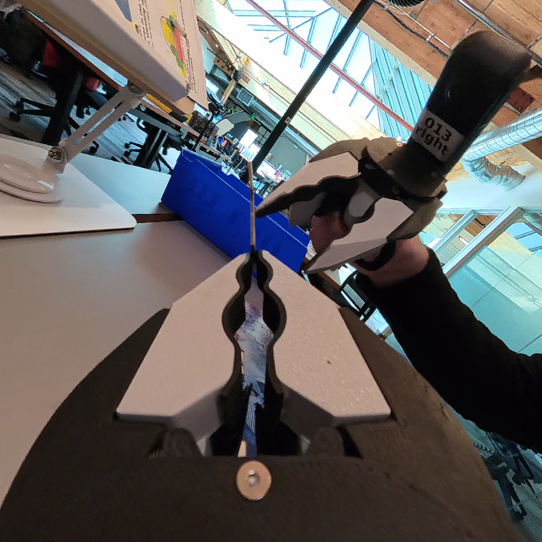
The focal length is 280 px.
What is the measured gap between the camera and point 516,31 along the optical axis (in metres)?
3.099

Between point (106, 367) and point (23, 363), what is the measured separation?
128mm

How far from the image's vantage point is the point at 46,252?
22.9 cm

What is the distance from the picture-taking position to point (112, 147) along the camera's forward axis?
10.429ft

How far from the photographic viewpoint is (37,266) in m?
0.211

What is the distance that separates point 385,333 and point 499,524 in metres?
3.898

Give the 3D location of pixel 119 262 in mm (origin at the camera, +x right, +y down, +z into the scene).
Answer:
(-158, -7, 284)

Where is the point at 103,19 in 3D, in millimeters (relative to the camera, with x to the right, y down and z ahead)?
(-120, -178, 204)

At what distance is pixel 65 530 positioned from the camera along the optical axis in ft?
0.130

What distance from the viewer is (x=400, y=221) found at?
21.6 cm

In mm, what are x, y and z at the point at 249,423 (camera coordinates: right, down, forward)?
(-18, 119, 212)

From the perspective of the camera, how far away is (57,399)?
0.146 m

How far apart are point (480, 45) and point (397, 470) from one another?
0.242 m

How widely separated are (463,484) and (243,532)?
0.134ft

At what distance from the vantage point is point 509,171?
4.089 meters

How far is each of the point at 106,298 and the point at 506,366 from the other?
0.437 metres

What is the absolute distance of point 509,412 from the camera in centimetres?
33.4
